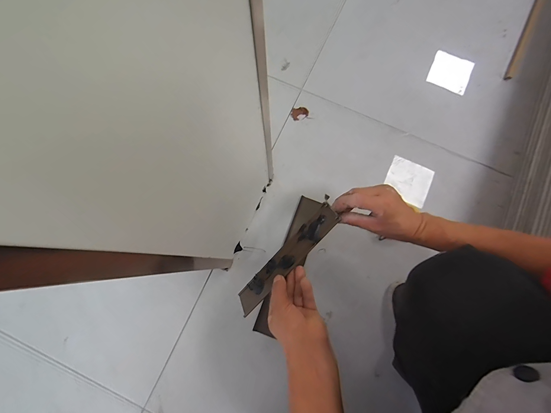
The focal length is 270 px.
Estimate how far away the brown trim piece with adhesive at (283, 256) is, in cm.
46.8
